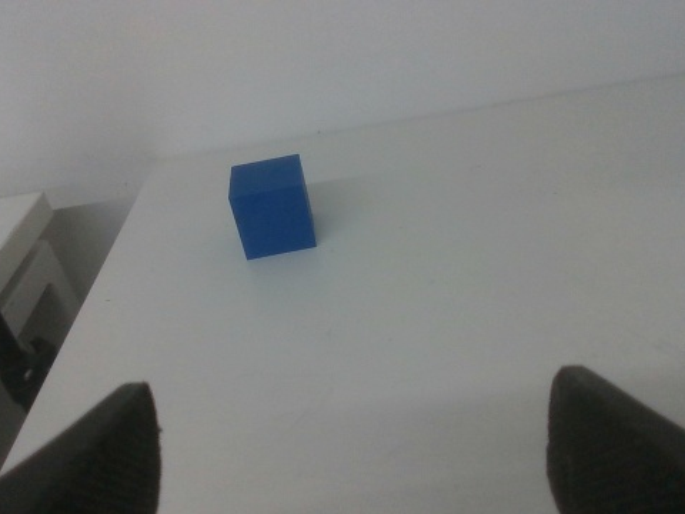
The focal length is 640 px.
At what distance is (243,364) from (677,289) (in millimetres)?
239

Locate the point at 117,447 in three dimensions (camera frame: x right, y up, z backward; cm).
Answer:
(-3.4, -2.9, -9.8)

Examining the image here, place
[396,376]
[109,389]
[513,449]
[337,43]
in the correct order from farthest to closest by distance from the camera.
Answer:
[337,43], [109,389], [396,376], [513,449]

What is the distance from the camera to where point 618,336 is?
32.6cm

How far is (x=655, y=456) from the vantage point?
8.3 cm

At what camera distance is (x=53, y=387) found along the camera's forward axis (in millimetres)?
369

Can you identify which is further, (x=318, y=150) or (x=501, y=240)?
(x=318, y=150)

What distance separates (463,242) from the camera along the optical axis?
0.425 m

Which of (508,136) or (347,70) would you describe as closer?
(508,136)

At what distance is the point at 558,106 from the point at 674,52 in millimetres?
111

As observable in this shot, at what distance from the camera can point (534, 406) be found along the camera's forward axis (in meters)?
0.296

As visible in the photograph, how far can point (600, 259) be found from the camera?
382mm

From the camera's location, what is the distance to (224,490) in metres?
0.288

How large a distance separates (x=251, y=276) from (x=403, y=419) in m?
0.172

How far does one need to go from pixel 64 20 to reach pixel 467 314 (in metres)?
0.444

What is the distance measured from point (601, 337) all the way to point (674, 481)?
265 millimetres

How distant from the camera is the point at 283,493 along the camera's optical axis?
0.921 feet

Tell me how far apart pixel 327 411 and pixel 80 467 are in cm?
23.6

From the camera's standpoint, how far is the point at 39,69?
1.941 feet

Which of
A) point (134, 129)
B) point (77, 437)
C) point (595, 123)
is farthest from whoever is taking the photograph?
point (134, 129)

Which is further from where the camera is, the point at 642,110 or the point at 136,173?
the point at 136,173

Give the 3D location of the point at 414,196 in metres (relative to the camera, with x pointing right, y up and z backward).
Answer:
(0.055, 0.046, -0.490)

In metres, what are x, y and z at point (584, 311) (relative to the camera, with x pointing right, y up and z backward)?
(0.129, -0.029, -0.345)
